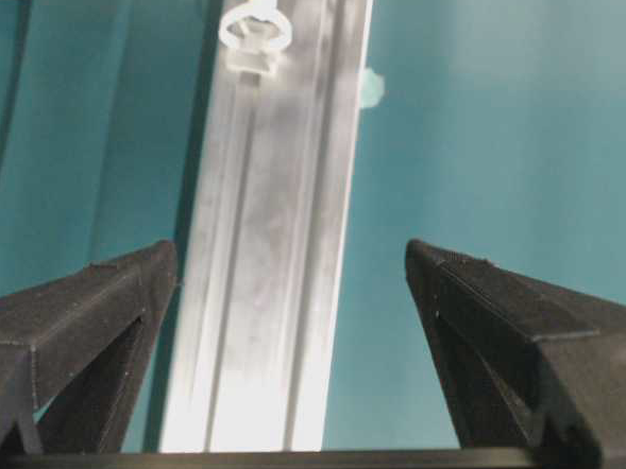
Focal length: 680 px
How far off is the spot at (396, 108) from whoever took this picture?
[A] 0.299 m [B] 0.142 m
A
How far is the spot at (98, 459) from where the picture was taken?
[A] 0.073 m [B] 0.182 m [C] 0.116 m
A
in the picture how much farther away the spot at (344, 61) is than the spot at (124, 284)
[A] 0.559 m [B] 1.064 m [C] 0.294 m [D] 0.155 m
D
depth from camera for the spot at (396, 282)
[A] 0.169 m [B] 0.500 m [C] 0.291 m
C
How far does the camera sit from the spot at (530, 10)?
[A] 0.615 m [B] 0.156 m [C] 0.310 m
C
